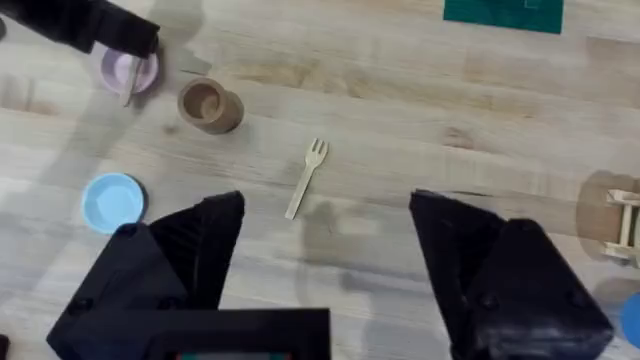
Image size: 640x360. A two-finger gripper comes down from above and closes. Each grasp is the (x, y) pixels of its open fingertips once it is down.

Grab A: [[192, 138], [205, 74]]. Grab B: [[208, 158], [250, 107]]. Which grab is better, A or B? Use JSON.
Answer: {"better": "A", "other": "slips"}

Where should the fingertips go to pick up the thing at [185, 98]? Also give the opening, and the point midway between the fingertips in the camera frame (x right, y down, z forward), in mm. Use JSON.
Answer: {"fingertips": [[188, 133], [234, 85]], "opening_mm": 83, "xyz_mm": [-143, -83, 464]}

